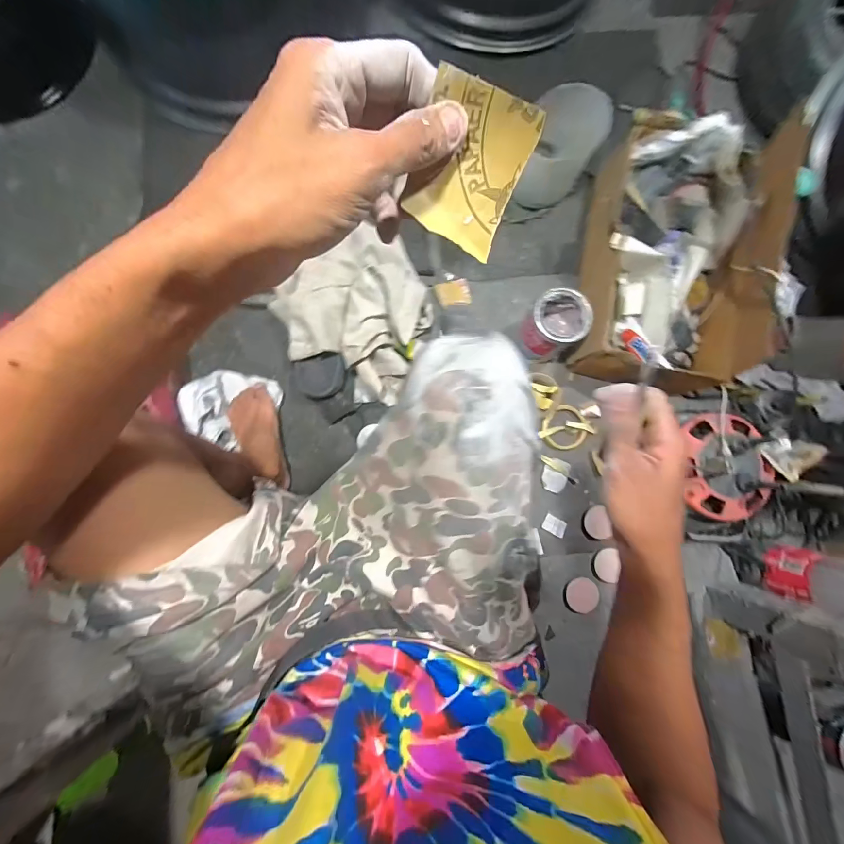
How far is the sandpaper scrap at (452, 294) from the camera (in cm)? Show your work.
Endpoints: (434, 293), (470, 293)
Actual size ≈ 7.8 cm
Apparent size = 470 - 434 = 36 px
Focal length ≈ 360 px
Depth = focal length × actual size / apparent size = 360 × 7.8 / 36 = 78.0 cm
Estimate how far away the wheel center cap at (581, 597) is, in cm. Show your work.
Endpoints: (581, 576), (581, 614)
Actual size ≈ 7.5 cm
Apparent size = 614 - 576 = 38 px
Depth = focal length × actual size / apparent size = 360 × 7.5 / 38 = 71.1 cm
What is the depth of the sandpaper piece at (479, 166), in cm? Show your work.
Endpoints: (496, 86), (432, 233)
Actual size ≈ 8.2 cm
Apparent size = √((496 - 432)² + (233 - 86)²) = 160 px
Depth = focal length × actual size / apparent size = 360 × 8.2 / 160 = 18.4 cm
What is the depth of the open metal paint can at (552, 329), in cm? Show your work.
Endpoints: (557, 287), (557, 360)
Actual size ≈ 14.6 cm
Apparent size = 360 - 287 = 73 px
Depth = focal length × actual size / apparent size = 360 × 14.6 / 73 = 72.0 cm
